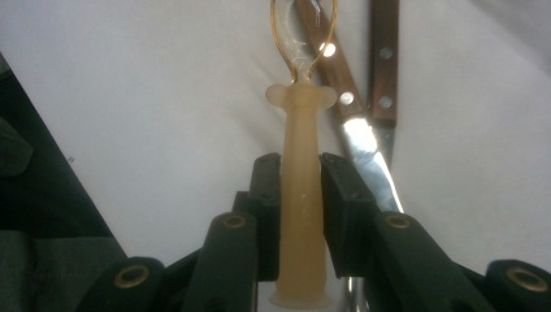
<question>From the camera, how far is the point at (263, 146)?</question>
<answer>0.139 m.</answer>
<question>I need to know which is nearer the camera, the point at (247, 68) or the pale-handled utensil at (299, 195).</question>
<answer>The pale-handled utensil at (299, 195).</answer>
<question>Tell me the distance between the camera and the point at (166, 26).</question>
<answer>0.159 m.</answer>
